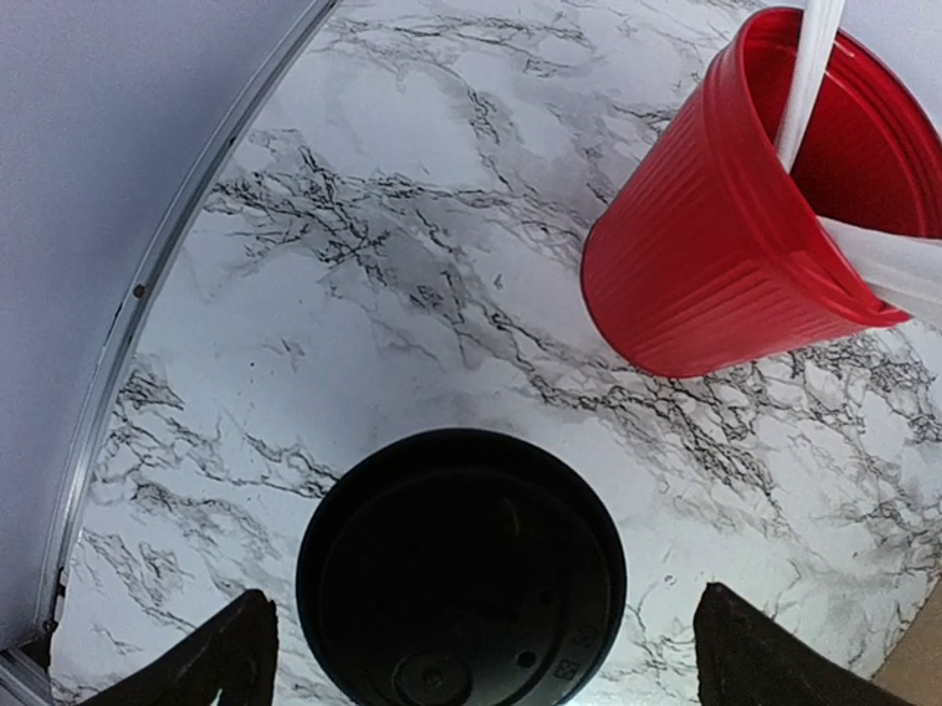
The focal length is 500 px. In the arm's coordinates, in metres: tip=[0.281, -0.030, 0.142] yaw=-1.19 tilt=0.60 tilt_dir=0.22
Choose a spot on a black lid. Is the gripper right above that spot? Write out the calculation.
Black lid: pixel (462, 559)
Spot straight below the gripper: (477, 596)
Offset right in the picture ≈ -0.003 m
Offset up in the picture ≈ 0.009 m
Picture right, in the arm's axes = (cos(yaw), sin(yaw)) = (cos(-1.19), sin(-1.19)) = (0.372, -0.928)
Picture up, in the arm's axes = (-sin(yaw), cos(yaw)) = (0.928, 0.372)
Move = offset right × picture right + offset up × picture up = -0.003 × (0.372, -0.928) + 0.009 × (0.928, 0.372) = (0.007, 0.006) m
New position = tip + move = (0.281, -0.030) + (0.007, 0.006) = (0.288, -0.024) m
Distance to move = √(0.007² + 0.006²) = 0.009 m
Lined up (within 0.02 m)? 0.009 < 0.02, so yes
